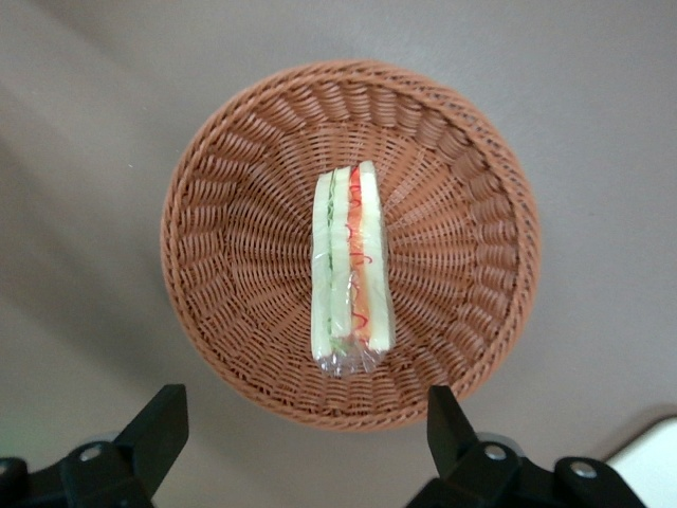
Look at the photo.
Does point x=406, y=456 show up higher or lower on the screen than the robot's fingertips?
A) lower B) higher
A
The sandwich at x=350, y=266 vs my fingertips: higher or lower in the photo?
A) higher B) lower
A
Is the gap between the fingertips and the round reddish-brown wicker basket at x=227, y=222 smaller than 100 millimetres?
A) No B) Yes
A
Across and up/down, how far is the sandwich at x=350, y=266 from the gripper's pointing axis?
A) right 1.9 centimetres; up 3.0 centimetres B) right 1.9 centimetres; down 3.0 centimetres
A
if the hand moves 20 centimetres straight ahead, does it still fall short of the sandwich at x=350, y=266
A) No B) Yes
A
